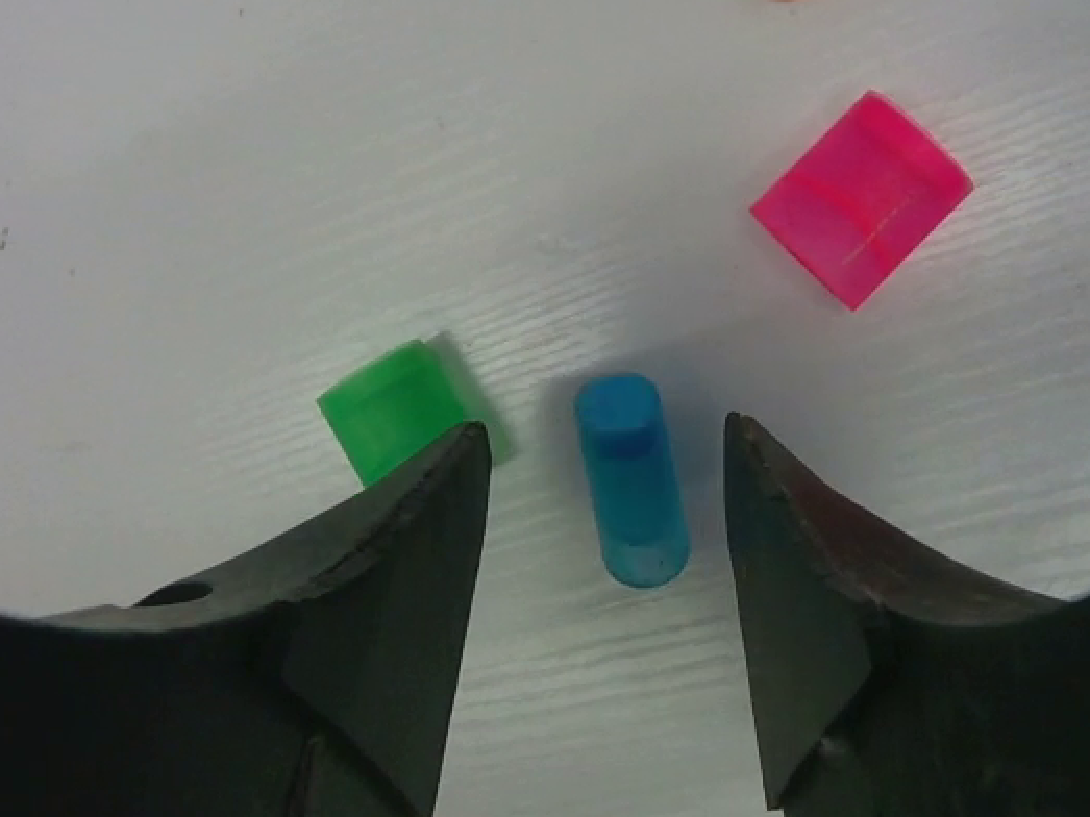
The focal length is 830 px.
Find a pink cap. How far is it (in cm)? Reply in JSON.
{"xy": [876, 182], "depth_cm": 14.3}
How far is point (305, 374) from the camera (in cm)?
17.7
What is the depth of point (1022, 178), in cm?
15.1
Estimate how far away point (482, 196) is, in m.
0.17
